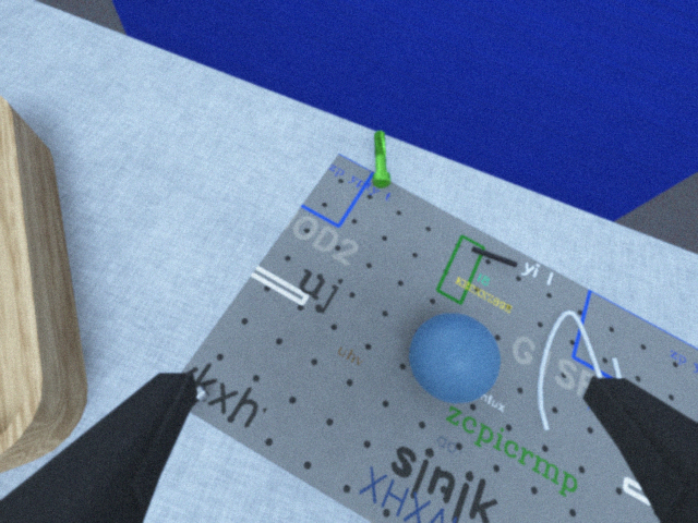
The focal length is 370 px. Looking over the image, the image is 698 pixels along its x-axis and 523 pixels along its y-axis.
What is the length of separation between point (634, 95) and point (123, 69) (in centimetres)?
67.0

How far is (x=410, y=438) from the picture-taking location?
24.6 cm

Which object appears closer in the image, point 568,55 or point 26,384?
point 26,384

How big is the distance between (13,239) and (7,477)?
13.3 cm

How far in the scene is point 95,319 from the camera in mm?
244

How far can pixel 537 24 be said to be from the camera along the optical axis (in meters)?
0.518

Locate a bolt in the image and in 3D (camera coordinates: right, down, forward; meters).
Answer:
(380, 161), at (0.026, -0.084, 0.313)

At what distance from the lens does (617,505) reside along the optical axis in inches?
9.83

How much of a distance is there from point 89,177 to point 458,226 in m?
0.293

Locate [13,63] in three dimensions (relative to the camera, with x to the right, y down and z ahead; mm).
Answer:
(-279, -165, 309)

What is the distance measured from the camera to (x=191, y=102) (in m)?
0.322

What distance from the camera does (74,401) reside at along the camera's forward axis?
212 mm

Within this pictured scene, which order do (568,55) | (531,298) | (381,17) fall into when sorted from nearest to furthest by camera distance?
(531,298)
(568,55)
(381,17)

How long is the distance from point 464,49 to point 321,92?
28.8 centimetres

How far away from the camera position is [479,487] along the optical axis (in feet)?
0.790

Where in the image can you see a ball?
(455, 357)

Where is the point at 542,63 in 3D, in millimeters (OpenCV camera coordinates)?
(292, -298, 561)

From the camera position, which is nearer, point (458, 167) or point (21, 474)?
point (21, 474)

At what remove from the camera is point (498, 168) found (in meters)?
0.768
